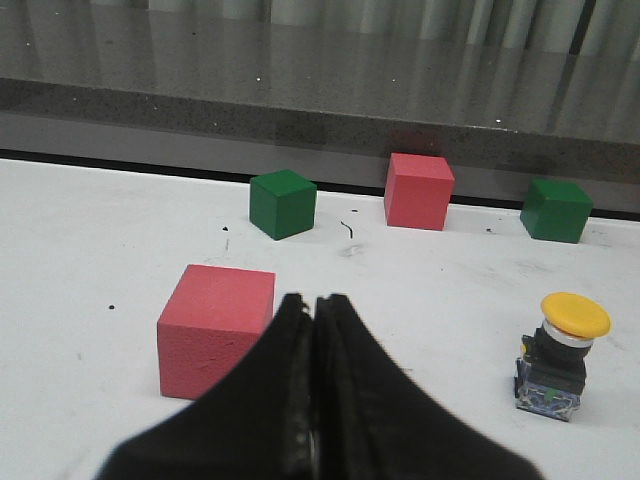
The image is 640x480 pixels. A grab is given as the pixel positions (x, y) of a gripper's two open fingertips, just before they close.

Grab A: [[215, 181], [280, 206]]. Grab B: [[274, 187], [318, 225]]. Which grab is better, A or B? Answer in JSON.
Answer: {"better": "B", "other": "finger_hits_object"}

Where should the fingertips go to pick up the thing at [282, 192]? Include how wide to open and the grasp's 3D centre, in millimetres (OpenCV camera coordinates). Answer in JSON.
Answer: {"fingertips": [[238, 200], [318, 222]], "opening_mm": 87, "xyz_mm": [-43, -6, 486]}

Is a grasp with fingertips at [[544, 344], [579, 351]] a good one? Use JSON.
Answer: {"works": false, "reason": "too_narrow"}

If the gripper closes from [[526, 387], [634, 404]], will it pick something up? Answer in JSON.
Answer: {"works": false, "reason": "misses"}

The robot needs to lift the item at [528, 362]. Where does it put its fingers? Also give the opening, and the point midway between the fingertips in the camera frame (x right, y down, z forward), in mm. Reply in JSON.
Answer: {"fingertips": [[513, 339], [611, 356]], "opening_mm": 59, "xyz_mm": [150, 81, 309]}

